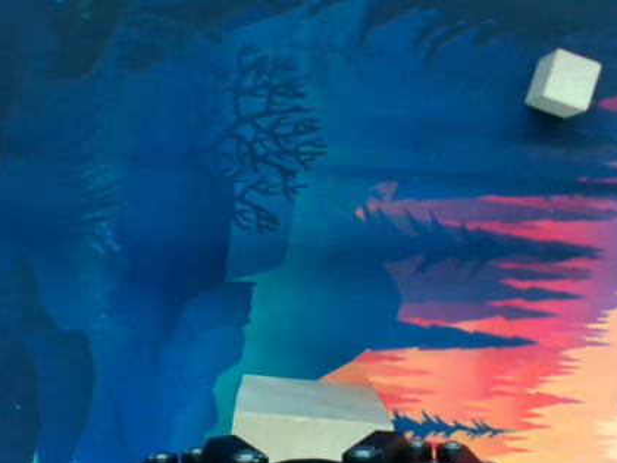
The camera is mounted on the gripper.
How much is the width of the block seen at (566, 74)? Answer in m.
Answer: 0.025 m
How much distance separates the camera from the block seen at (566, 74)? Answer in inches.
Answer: 10.8 in
